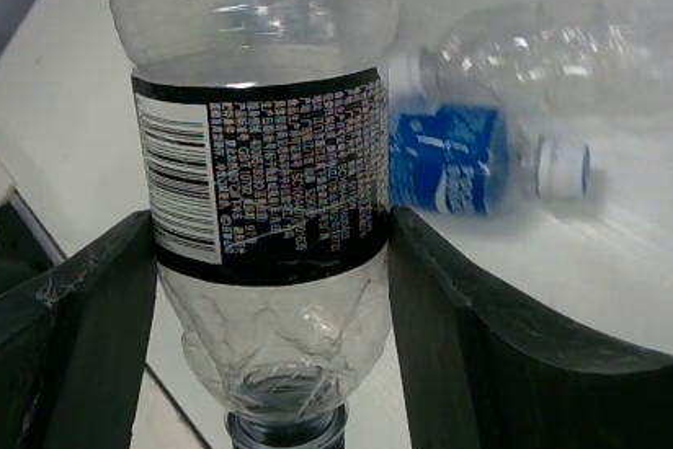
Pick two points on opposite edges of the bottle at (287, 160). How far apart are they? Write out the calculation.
Physical size ≈ 5.1 cm
Opposite edges: (147, 178), (386, 149)
Size in the image = √((386 − 147)² + (178 − 149)²) = 241 px
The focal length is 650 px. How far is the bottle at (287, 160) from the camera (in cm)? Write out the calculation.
Distance from the camera = focal length × physical size ÷ size in the image = 650 × 5.1 ÷ 241 = 13.8 cm
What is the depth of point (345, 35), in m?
0.131
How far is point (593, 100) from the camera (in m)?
0.363
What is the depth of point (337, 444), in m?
0.155
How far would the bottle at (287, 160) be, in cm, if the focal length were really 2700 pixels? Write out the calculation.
Distance from the camera = focal length × physical size ÷ size in the image = 2700 × 5.1 ÷ 241 = 57.1 cm
